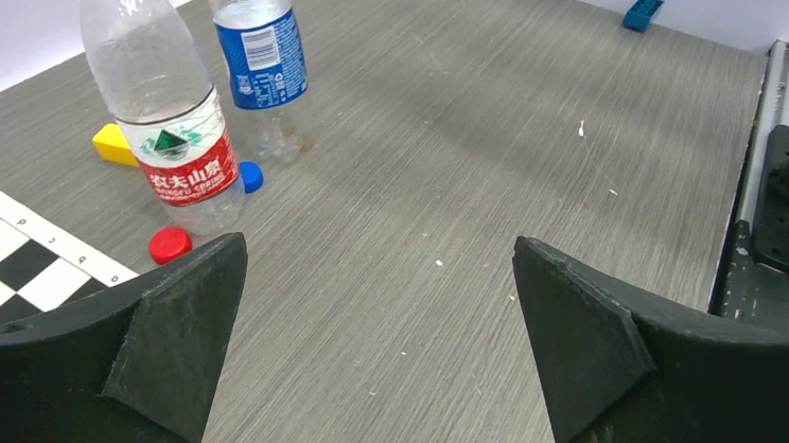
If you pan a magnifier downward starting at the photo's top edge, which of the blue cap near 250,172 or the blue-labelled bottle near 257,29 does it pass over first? the blue-labelled bottle
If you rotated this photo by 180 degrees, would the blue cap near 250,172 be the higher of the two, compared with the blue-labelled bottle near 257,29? yes
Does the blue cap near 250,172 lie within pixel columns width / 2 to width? no
